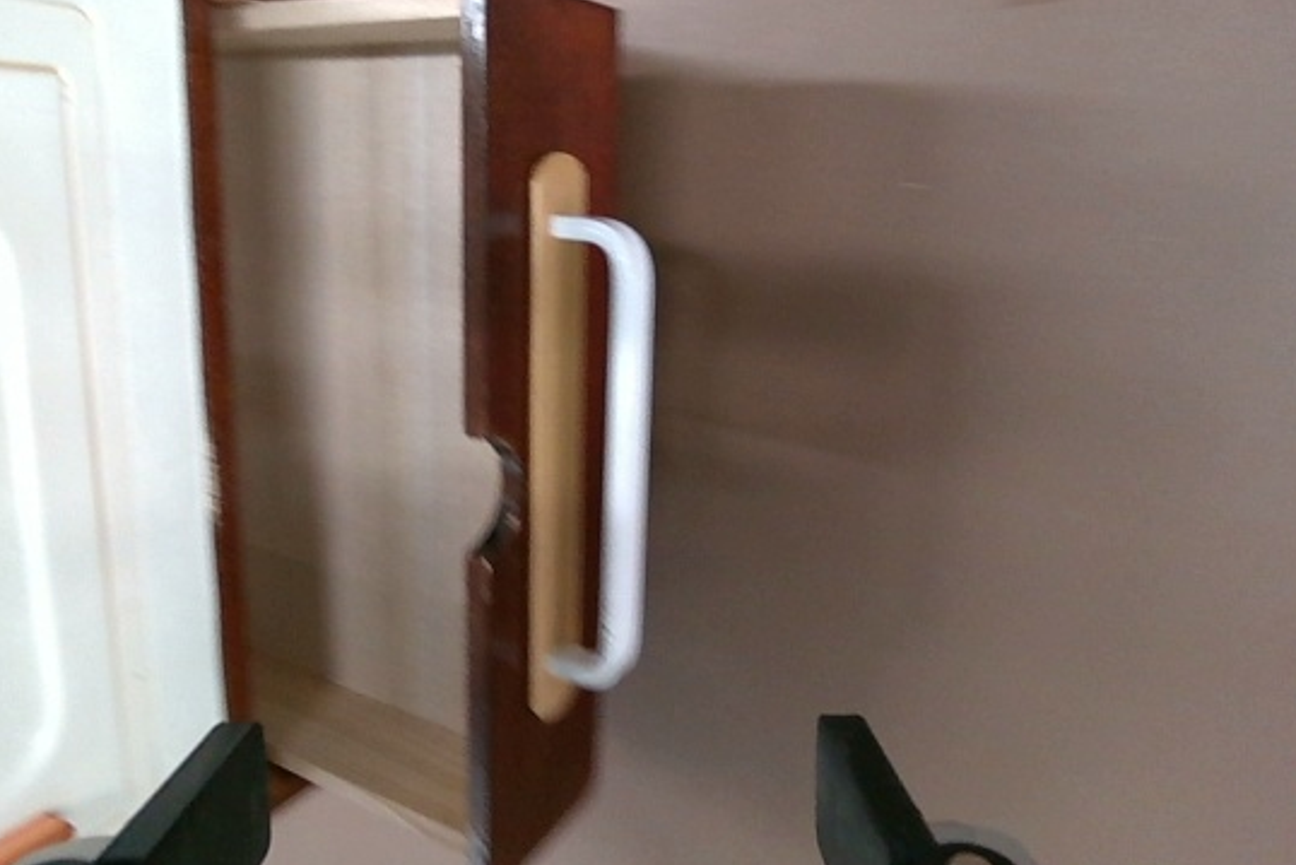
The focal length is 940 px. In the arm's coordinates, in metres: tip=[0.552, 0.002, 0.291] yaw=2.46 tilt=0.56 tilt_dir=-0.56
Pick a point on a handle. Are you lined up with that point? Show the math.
Handle: pixel (632, 273)
Spot straight below the gripper: (927, 376)
Error right in the image ≈ -0.062 m
Error up in the image ≈ 0.056 m
Image right, in the arm's axes = (cos(yaw), sin(yaw)) = (cos(2.46), sin(2.46)) = (-0.777, 0.630)
Image up, in the arm's axes = (-sin(yaw), cos(yaw)) = (-0.630, -0.777)
Move = error right * image right + error up * image up = -0.062 * (-0.777, 0.630) + 0.056 * (-0.630, -0.777) = (0.013, -0.083) m
Target = tip + move = (0.552, 0.002) + (0.013, -0.083) = (0.565, -0.081) m
Distance to move = sqrt(0.013^2 + (-0.083)^2) = 0.084 m
Lined up (within 0.02 m)? 0.084 >= 0.02, so no
